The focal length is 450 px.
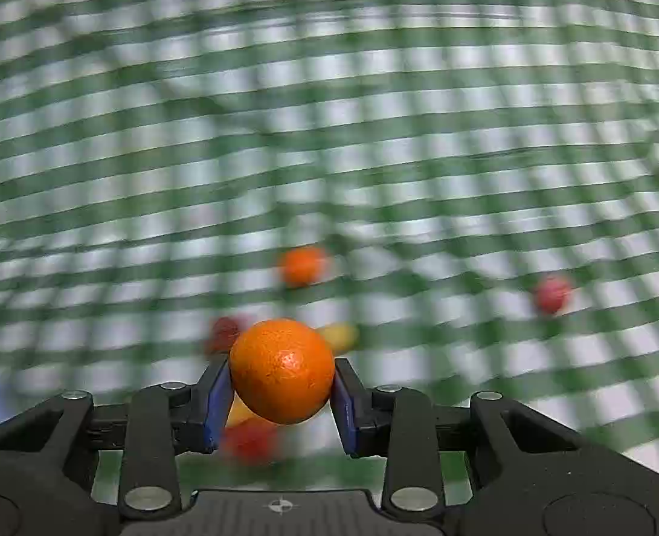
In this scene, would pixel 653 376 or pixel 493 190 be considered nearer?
pixel 653 376

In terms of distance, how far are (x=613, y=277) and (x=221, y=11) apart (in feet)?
1.714

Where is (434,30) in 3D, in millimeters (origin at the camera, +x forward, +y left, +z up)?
(498, -137, 293)

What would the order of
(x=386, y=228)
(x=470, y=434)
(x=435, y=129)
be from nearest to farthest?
(x=470, y=434)
(x=386, y=228)
(x=435, y=129)

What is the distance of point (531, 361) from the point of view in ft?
1.030

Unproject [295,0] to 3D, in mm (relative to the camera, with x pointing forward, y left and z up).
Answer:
(478, 35, 324)

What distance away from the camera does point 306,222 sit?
1.490 ft

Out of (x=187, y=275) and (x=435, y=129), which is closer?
(x=187, y=275)

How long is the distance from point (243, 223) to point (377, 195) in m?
0.149

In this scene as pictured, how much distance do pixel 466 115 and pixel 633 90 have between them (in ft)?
0.887

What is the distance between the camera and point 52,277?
42.7 cm

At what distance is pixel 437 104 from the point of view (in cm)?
50.6

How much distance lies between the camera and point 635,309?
0.339m

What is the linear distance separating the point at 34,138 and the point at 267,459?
1.651ft

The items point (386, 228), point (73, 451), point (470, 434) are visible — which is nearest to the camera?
point (73, 451)

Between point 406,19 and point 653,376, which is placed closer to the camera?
point 653,376

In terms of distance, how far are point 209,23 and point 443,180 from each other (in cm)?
33.4

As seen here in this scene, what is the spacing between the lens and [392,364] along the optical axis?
1.051 feet

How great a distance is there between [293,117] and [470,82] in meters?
0.224

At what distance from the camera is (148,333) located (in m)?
0.360

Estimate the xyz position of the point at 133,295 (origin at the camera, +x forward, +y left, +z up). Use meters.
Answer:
(0.401, 0.186, -0.026)

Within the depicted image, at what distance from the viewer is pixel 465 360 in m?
0.318

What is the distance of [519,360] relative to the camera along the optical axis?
0.315 metres
